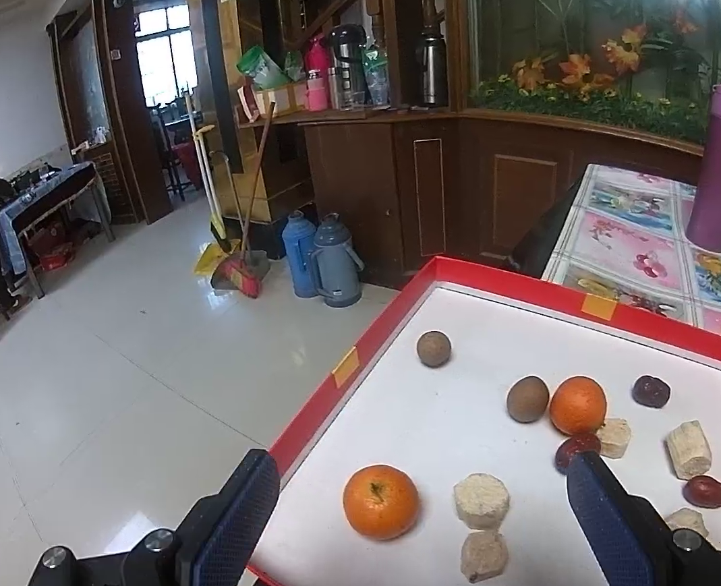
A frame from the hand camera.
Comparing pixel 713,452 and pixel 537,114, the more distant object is pixel 537,114.
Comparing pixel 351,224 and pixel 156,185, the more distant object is pixel 156,185.
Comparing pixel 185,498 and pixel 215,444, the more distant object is pixel 215,444.
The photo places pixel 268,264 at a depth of 2.15 m.
